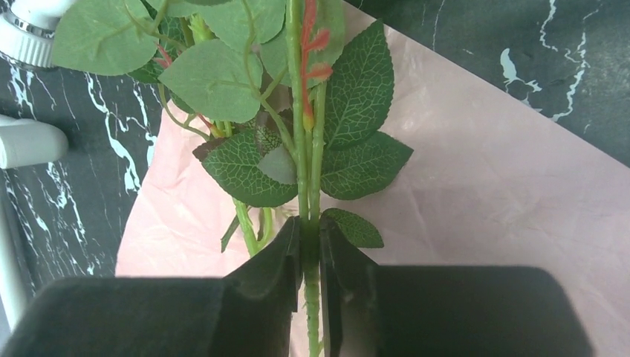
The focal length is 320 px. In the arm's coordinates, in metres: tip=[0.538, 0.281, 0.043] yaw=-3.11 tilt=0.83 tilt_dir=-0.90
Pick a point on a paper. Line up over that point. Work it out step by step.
Paper: pixel (506, 196)
Where the gripper would land: (330, 212)
Gap right in the picture ≈ 0.076 m
Gap up in the picture ≈ 0.020 m
Picture right, in the arm's axes = (cos(yaw), sin(yaw)) = (cos(-3.11), sin(-3.11)) = (-1.000, -0.032)
Picture up, in the arm's axes = (-sin(yaw), cos(yaw)) = (0.032, -1.000)
Move = gap right × picture right + gap up × picture up = 0.076 × (-1.000, -0.032) + 0.020 × (0.032, -1.000) = (-0.075, -0.022) m
Goal = tip + move = (0.538, 0.281) + (-0.075, -0.022) = (0.463, 0.259) m
Distance to move = √((-0.075)² + (-0.022)²) = 0.078 m
Lined up before the move (within 0.02 m)? 0.078 ≥ 0.02, so no
